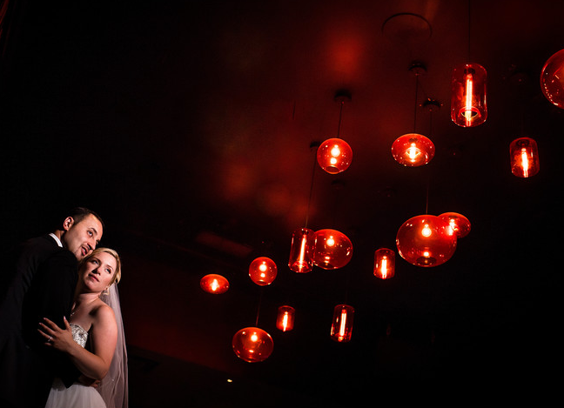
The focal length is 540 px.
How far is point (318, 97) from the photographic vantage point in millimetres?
3332

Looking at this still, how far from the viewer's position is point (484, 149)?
360 cm

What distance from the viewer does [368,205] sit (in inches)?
172

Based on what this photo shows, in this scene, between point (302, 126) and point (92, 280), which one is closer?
point (92, 280)

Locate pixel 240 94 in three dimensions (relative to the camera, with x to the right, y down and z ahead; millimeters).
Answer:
(-259, -688, 3360)

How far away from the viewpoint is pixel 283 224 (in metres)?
4.78

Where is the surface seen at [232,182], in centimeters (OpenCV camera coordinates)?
(-39, -17, 427)

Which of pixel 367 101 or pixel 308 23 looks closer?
pixel 308 23

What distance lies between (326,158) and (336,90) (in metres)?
0.53

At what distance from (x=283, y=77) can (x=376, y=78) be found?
0.55 metres

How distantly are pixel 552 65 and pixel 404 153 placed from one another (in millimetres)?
817

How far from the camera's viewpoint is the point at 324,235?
10.2 ft

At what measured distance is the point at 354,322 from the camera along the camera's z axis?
20.0 ft

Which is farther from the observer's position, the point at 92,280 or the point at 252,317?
the point at 252,317

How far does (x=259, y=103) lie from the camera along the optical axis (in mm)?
3425

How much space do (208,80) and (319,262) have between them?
129cm

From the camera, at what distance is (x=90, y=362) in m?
1.44

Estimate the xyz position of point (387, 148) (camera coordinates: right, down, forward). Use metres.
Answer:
(0.73, -0.39, 3.72)

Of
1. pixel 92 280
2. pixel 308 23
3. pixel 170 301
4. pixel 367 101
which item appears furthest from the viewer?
pixel 170 301

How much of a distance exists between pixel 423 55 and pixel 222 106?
1292mm

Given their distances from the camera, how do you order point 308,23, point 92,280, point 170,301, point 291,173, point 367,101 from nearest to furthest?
point 92,280, point 308,23, point 367,101, point 291,173, point 170,301

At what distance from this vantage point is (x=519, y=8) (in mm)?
2624

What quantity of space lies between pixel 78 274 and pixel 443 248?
5.66ft
